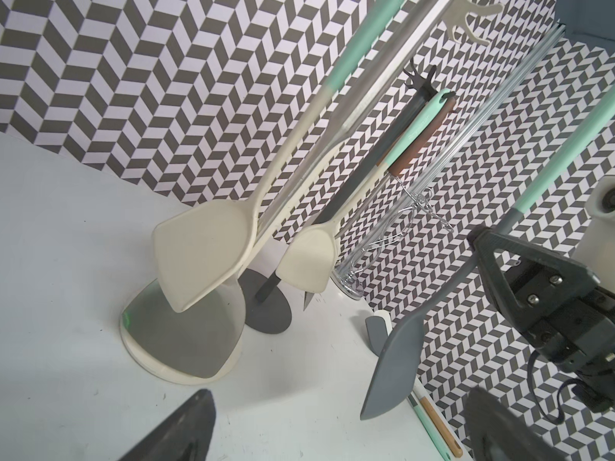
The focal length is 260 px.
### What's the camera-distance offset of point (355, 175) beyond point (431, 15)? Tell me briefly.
Relative to point (431, 15), point (355, 175) is further back by 7.6 inches.

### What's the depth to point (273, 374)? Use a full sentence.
The distance between the camera and point (273, 374) comes out to 14.1 inches.

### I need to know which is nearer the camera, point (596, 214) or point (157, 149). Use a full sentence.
Between point (596, 214) and point (157, 149), the one that comes first in depth is point (596, 214).

